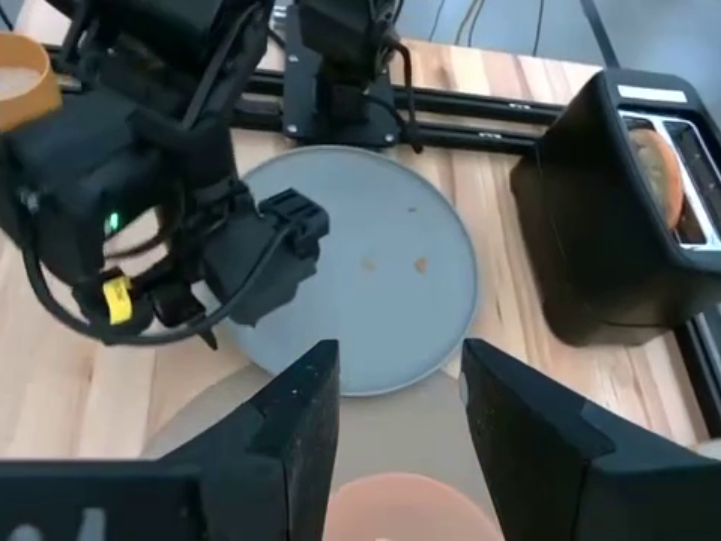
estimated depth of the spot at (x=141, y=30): 229 mm
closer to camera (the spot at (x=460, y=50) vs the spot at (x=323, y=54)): The spot at (x=323, y=54)
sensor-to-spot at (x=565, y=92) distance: 678 mm
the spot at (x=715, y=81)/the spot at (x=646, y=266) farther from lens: The spot at (x=715, y=81)
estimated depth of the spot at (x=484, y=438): 91 mm
